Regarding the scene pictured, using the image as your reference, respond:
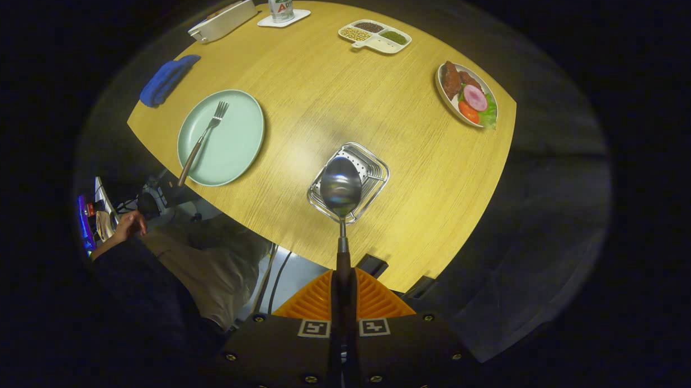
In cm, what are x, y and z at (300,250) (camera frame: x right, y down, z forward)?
(-8.7, 12.6, 33.1)

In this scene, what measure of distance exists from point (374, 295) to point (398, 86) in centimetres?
39.8

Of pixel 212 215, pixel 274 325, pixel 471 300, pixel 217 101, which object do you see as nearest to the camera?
pixel 274 325

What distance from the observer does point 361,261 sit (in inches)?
13.59

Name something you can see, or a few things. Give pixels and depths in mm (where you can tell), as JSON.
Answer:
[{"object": "divided dish", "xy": [374, 35]}, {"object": "wire cutlery holder", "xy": [369, 167]}, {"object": "white box", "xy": [223, 19]}, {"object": "spoon", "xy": [340, 187]}, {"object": "food plate", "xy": [467, 95], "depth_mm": 280}, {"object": "coaster", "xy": [283, 24]}]

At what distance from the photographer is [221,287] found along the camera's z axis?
0.908 feet

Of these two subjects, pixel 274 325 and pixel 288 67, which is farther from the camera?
pixel 288 67

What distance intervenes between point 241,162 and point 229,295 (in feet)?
1.090

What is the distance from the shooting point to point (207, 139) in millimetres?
277

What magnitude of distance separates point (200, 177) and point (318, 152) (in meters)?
0.245

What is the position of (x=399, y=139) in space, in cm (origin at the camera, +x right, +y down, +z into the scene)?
(10.1, -11.8, 31.9)

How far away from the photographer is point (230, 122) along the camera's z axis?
280 mm

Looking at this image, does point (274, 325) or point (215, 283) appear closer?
point (274, 325)

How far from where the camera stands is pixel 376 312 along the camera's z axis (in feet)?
0.258

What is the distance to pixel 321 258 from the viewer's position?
13.29 inches

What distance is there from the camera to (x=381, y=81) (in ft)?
0.987

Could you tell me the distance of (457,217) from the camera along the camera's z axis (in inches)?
14.16

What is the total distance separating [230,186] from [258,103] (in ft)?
0.644
